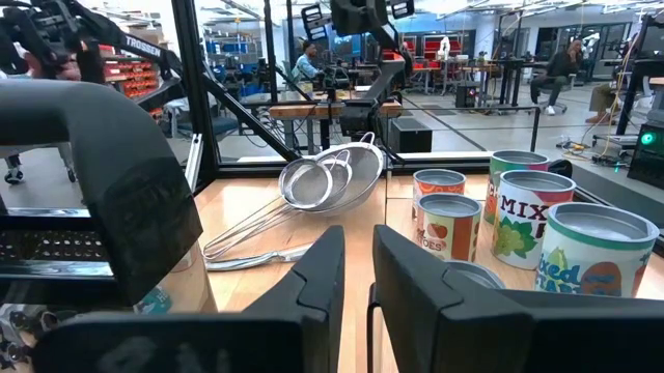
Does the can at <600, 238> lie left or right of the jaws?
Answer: right
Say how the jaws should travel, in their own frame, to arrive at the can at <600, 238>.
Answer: right by 167 mm; down by 54 mm; forward by 98 mm
